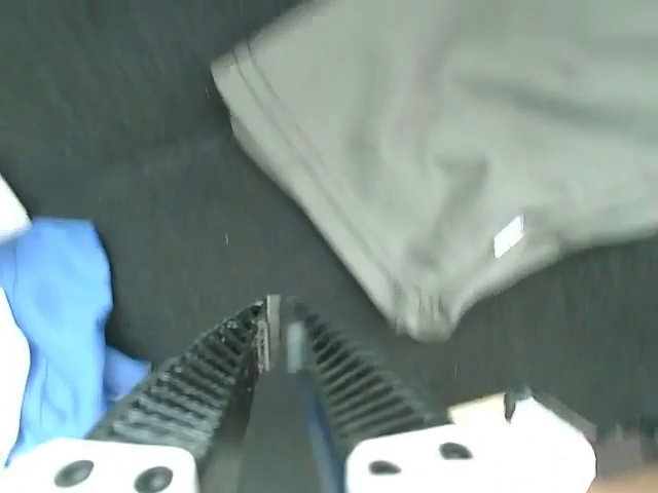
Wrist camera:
farther item, the spot at pixel (98, 432) vs the spot at pixel (191, 248):
The spot at pixel (191, 248).
the blue shirt at (57, 308) camera distance:
269 mm.
the spot at pixel (31, 275) depth from viewpoint:
266 mm.
the spot at pixel (308, 207) distance to camera:
258 mm.
